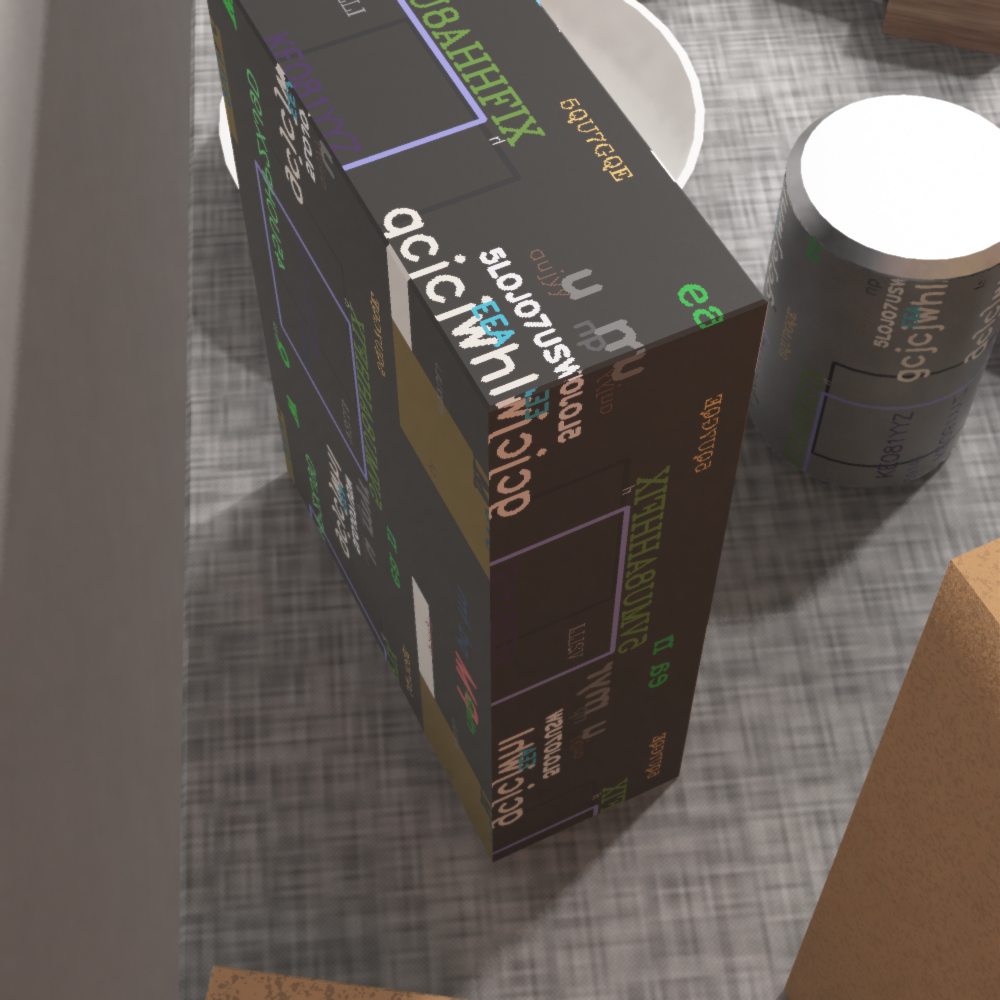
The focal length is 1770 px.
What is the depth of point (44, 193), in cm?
95.8
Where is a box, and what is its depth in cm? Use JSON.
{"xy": [495, 381], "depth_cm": 33.6}
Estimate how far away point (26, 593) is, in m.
0.840
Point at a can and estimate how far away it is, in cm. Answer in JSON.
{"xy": [880, 290], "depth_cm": 50.2}
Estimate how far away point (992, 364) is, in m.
0.614
